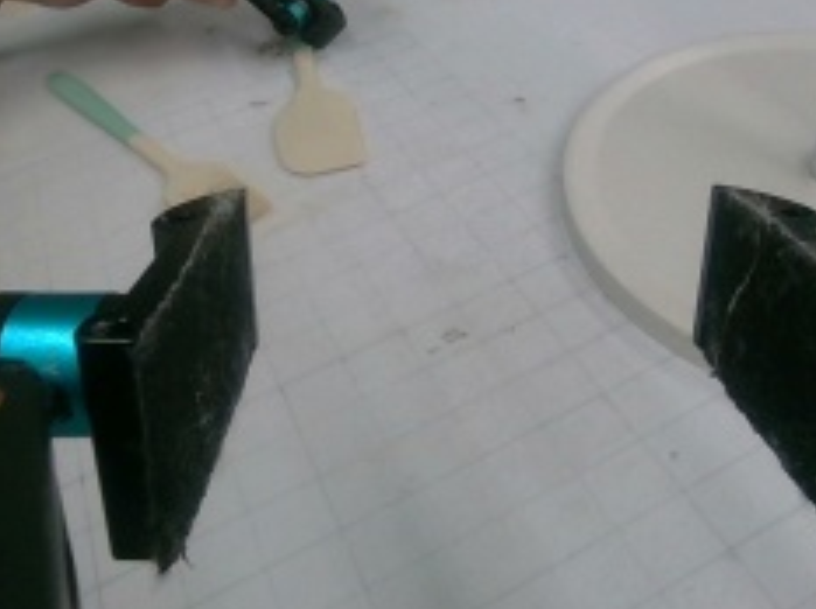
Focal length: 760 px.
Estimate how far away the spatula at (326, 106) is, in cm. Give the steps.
Actual span: about 3.9 cm
Endpoints: (277, 116), (353, 101)
Span in the image = sqrt((353 - 277)^2 + (116 - 101)^2) = 77 px
Distance from the camera = focal length * actual span / span in the image = 760 * 3.9 / 77 = 38.5 cm
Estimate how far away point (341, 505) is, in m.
0.235
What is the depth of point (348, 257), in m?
0.313
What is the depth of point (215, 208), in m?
0.095
